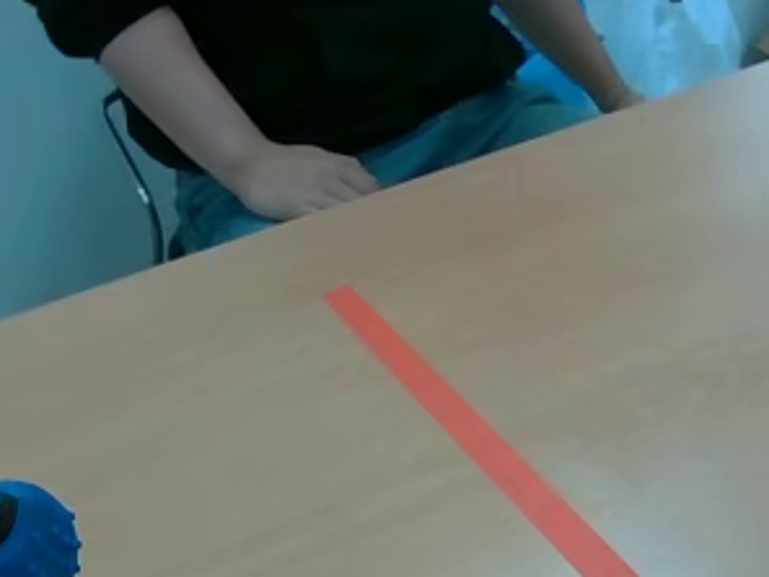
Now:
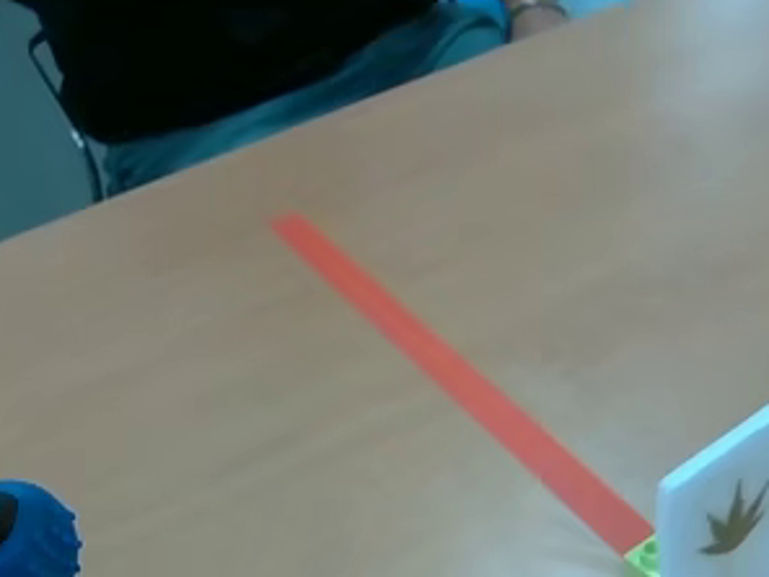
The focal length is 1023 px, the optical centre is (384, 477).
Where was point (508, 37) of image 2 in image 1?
[569, 118]
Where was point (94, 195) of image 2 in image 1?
[156, 257]
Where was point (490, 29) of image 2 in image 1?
[552, 106]
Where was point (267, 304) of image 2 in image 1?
[317, 373]
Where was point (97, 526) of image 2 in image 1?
out of view
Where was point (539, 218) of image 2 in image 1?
[585, 303]
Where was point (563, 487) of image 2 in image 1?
[593, 574]
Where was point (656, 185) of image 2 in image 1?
[702, 276]
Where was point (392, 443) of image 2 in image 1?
[429, 519]
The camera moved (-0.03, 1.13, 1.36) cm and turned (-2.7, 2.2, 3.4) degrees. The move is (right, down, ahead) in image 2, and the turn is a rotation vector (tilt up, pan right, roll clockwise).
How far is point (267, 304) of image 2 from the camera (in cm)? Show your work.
In image 1: (317, 373)
Lens distortion: small
Corrected for the turn = (317, 373) rotated by (2.7, -2.2, -3.4) degrees = (269, 329)
Parallax in y = 329 - 304 = 25 px
Pixels from centre = 329 - 477 = -148 px
Depth = (focal length * move down - pixels from centre * move ahead) / parallax = (1023 * 1.13 - (-148) * 1.36) / 25 = (1155.99 - (-201.28)) / 25 = 1357.27 / 25 = 54.3 cm
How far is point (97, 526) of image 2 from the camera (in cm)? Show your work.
In image 1: out of view, so can't triangulate
Depth by eye: about 43.8 cm
